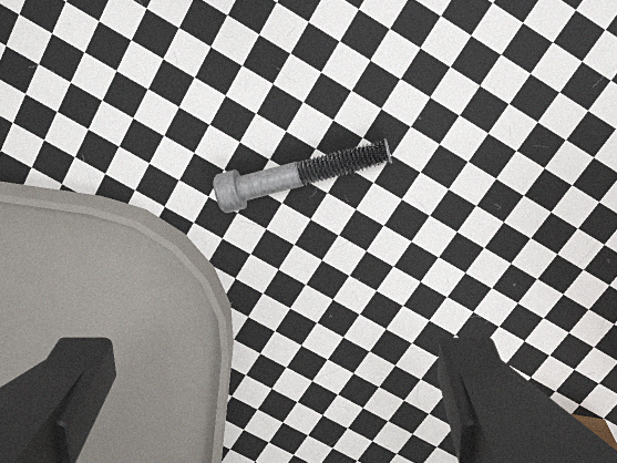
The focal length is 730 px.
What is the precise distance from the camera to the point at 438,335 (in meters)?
0.249

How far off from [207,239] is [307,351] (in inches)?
2.08

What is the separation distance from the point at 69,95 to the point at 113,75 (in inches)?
0.62

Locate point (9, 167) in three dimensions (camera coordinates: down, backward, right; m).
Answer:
(-0.020, -0.236, -0.095)

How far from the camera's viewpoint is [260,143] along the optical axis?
22.7 centimetres

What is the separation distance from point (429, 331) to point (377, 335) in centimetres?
1.8

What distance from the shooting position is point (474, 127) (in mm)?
220

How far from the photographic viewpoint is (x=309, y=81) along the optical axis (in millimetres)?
218

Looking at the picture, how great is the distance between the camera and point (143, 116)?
22.6 centimetres

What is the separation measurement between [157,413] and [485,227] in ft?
0.438

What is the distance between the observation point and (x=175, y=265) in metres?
0.242

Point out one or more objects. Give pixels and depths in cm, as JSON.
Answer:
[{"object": "bolt", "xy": [295, 175], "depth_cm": 22.0}, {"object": "tray", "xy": [22, 288], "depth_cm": 24.9}]

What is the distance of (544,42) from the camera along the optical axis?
0.209 meters

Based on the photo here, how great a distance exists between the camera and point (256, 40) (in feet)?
0.705

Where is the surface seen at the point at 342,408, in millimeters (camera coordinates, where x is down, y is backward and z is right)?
(63, -263, 12)
